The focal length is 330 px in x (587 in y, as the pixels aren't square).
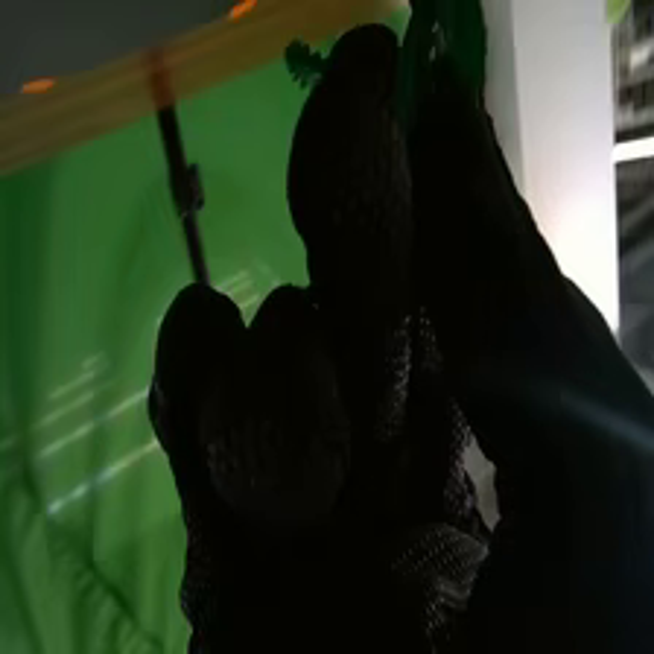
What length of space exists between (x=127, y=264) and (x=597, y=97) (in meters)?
3.078

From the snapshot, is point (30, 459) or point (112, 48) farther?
point (30, 459)

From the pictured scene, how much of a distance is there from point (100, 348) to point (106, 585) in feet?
1.619

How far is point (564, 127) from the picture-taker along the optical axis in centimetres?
229.4

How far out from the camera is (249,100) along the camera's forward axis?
3.892 feet

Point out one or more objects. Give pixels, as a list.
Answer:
- green sprig (305, 62)

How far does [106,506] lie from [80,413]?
0.211 m

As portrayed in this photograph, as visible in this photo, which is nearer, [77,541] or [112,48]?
[112,48]

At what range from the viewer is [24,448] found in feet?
3.511

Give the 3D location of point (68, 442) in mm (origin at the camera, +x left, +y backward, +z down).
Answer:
(895, -1119, 227)

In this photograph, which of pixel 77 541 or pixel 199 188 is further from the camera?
pixel 77 541

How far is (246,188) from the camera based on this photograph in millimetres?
1211

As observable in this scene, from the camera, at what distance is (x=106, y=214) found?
1121mm

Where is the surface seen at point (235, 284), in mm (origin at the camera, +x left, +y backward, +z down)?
(356, -1236, -84)

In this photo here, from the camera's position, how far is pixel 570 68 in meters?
2.277

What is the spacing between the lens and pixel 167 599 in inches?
50.76

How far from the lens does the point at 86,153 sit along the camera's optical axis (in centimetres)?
108.3

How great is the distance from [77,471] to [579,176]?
311.3 cm
